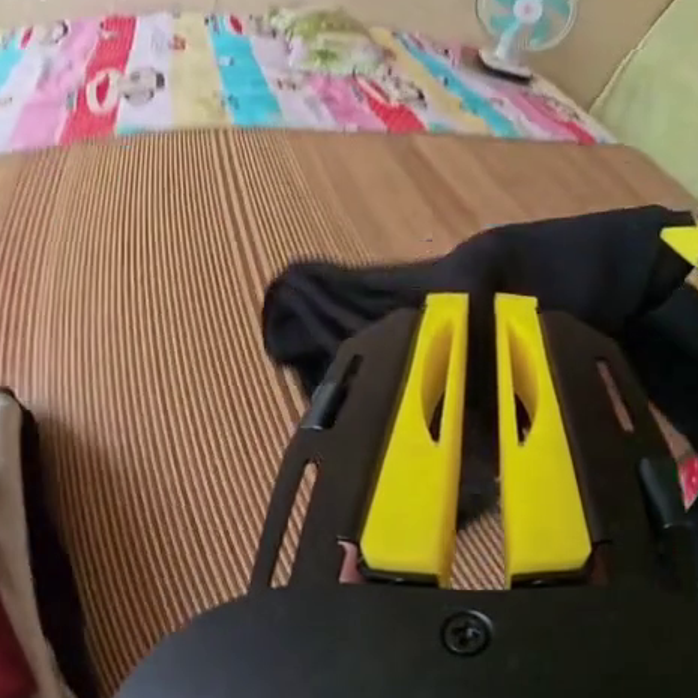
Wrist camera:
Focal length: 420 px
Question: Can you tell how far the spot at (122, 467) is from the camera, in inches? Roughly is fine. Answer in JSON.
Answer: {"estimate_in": 14}

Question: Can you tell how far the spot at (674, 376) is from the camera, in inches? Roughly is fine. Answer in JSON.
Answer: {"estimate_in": 17}

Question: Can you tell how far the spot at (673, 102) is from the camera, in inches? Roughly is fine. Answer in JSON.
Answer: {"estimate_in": 51}

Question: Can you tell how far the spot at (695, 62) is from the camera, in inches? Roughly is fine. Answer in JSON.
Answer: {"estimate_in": 45}

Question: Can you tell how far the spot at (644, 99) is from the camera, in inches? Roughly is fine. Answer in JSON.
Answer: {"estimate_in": 55}

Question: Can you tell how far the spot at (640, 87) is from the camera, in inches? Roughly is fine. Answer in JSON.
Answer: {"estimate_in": 55}

